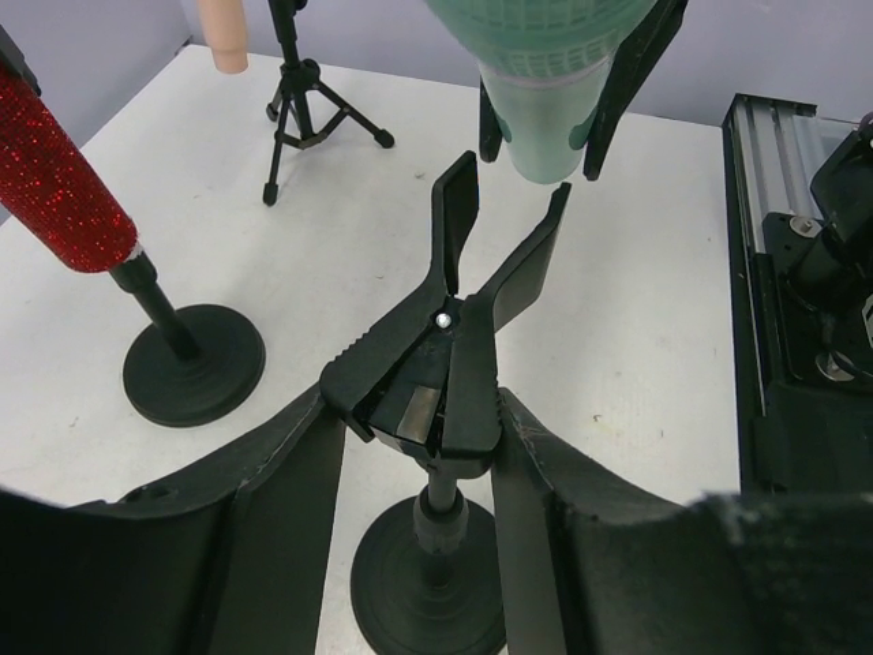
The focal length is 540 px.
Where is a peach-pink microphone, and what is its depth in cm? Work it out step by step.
Position in the image: (223, 34)
Edge pixels: (204, 39), (247, 31)
Apparent size = sqrt((247 - 204)^2 + (39 - 31)^2) = 44 px
Physical size ≈ 3.2 cm
Distance = focal length * physical size / apparent size = 540 * 3.2 / 44 = 39.3 cm
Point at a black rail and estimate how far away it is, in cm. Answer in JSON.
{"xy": [749, 205], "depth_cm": 55.1}
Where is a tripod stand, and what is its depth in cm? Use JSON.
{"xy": [307, 116], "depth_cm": 55.2}
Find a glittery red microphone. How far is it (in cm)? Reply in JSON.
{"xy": [62, 171], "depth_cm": 22.6}
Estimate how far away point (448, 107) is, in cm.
64.3
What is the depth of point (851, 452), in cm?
39.6
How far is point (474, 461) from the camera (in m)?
0.115
